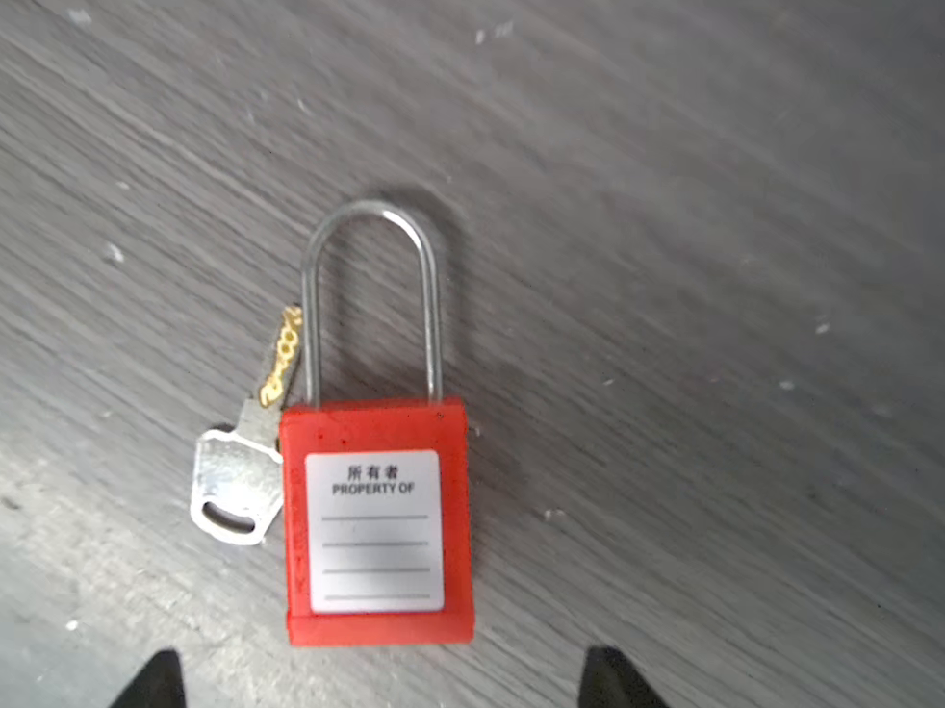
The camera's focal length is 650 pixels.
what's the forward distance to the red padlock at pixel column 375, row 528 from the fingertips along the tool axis 0.038 metres or so.
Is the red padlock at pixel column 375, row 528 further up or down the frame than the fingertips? In the frame, the red padlock at pixel column 375, row 528 appears further up.
